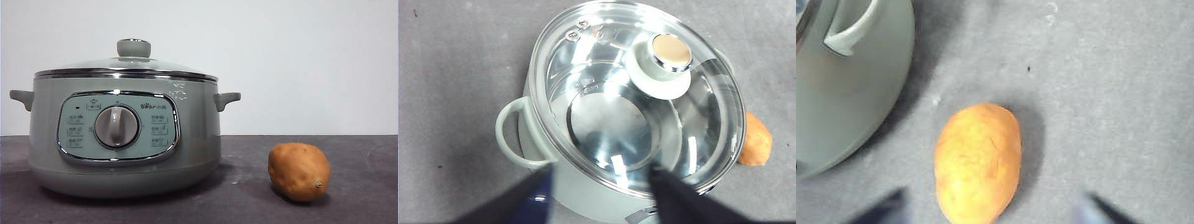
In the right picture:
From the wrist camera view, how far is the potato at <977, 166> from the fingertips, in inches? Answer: 6.6 inches
